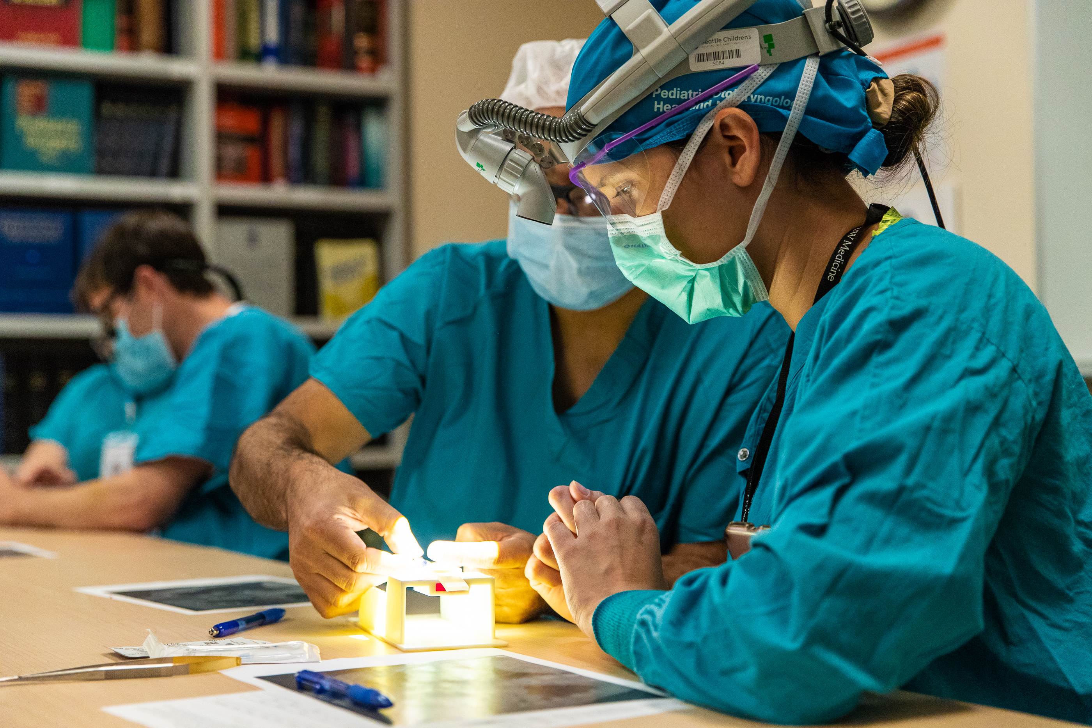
Q: Which is at a greater distance from the camera, the spot at pixel column 829, row 602 or the mask ear loop at column 783, row 145? Use a full sentence.
A: Ranking the spot at pixel column 829, row 602 and the mask ear loop at column 783, row 145 by depth, the farther comes out as the mask ear loop at column 783, row 145.
Q: In this photo, does the printed photograph on table at column 208, row 594 lie less than 370 cm from the point the shot was taken from?
A: Yes
Q: The printed photograph on table at column 208, row 594 and the purple-framed safety glasses at column 658, row 120: distance? Use a full sentence.
A: The real-world distance between the printed photograph on table at column 208, row 594 and the purple-framed safety glasses at column 658, row 120 is approximately 70.0 cm.
Q: If I'm looking through this camera, how far away is the spot at pixel column 615, row 145? Use a full sentence.
A: The camera sees the spot at pixel column 615, row 145 at a depth of 122.8 cm.
Q: The purple-framed safety glasses are how far from the camera? Use a full sentence.
A: The purple-framed safety glasses have a depth from the camera of 119.9 cm.
